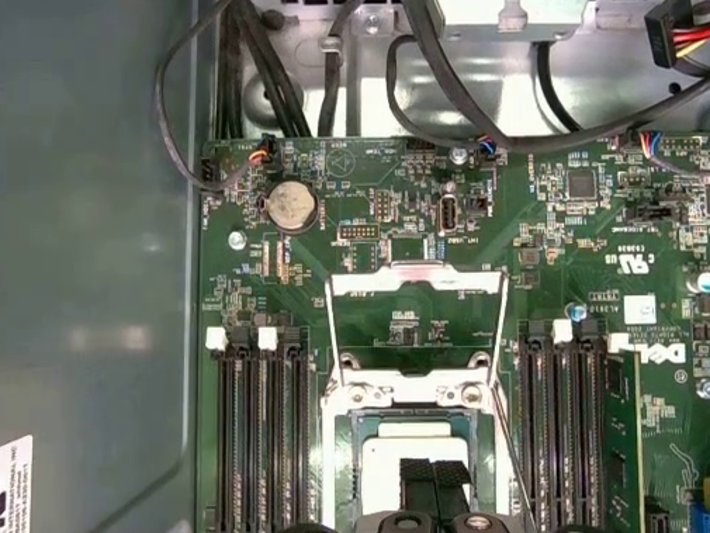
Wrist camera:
Along the viewing direction, how far away is pixel (647, 263)? Roughly is fine. Answer in a sentence. Answer: The z-distance from the camera to pixel (647, 263) is 22 cm.
Please report the distance between the lens and pixel (407, 518). Roughly is fine. Answer in a sentence. Answer: From where the picture was taken, pixel (407, 518) is about 11 cm away.
distance pixel (224, 348) and pixel (295, 483)
Roughly is fine. Answer in a sentence. Answer: The distance of pixel (224, 348) from pixel (295, 483) is about 6 cm.
how far between pixel (647, 263) and pixel (407, 518)
Roughly is fine. Answer in a sentence. Answer: In the real scene, pixel (647, 263) and pixel (407, 518) are separated by 17 cm, point to point.
